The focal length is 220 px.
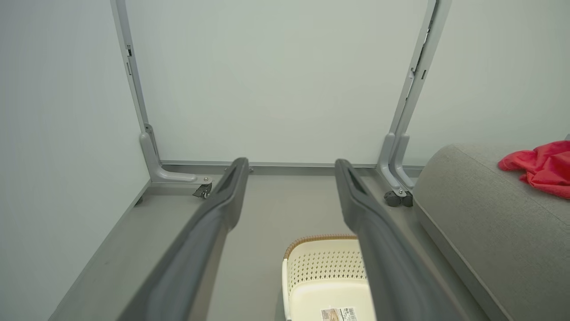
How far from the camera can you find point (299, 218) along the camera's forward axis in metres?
0.763

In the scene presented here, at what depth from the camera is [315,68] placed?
2.476 feet

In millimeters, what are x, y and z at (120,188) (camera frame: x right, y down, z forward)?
(-454, 97, 587)

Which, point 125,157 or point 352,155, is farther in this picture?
point 352,155

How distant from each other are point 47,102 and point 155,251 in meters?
0.448

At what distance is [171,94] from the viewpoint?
0.746 metres

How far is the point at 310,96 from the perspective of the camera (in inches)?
31.43

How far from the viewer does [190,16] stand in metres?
0.642

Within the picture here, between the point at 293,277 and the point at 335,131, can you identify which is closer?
the point at 293,277

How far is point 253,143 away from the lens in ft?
2.856

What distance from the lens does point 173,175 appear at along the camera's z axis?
0.768 m

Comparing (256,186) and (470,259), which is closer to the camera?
(470,259)

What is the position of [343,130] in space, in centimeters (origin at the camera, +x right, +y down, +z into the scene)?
(23.4, -9.2, 88.1)

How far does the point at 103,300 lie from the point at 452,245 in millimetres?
884

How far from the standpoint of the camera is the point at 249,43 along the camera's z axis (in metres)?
0.695

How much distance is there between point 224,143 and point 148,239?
40.5 centimetres

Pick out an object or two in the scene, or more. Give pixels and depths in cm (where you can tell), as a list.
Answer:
- label sticker (340, 314)
- seat (481, 214): 48.9 cm
- grey floor (258, 232): 70.0 cm

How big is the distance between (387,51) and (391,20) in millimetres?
96
